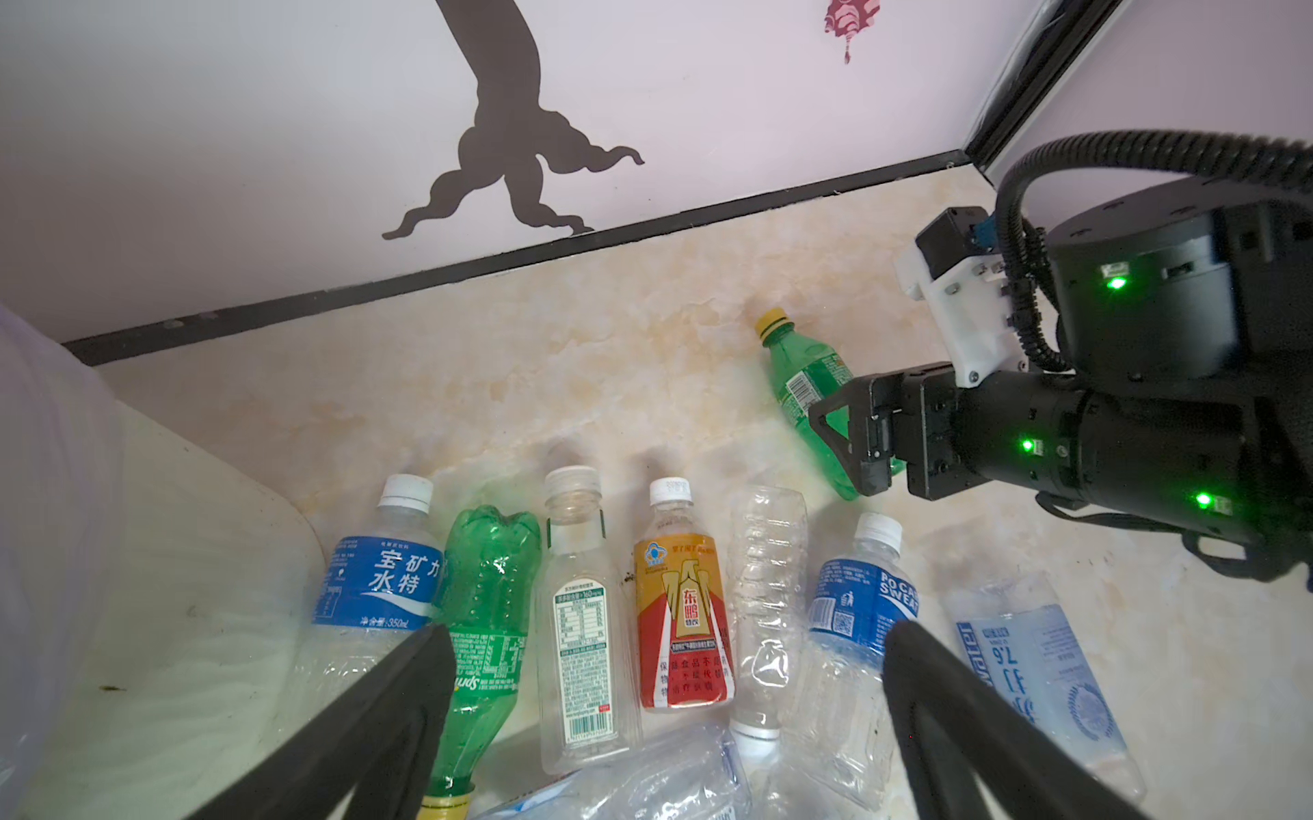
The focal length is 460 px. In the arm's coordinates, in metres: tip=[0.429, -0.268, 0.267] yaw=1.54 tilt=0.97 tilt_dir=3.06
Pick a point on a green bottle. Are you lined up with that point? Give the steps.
Green bottle: at (494, 544)
Going straight down, the gripper lands at: (634, 658)
Error right in the image ≈ -0.090 m
Error up in the image ≈ 0.059 m
Image right, in the arm's axes = (cos(yaw), sin(yaw)) = (cos(1.54), sin(1.54)) = (0.031, 1.000)
Image up, in the arm's axes = (-sin(yaw), cos(yaw)) = (-1.000, 0.031)
Move = error right · image right + error up · image up = -0.090 · (0.031, 1.000) + 0.059 · (-1.000, 0.031) = (-0.062, -0.088) m
Target = tip + move = (0.429, -0.268) + (-0.062, -0.088) = (0.367, -0.356) m
Length of the move = √((-0.062)² + (-0.088)²) = 0.108 m
Lined up (within 0.02 m)? 0.108 ≥ 0.02, so no
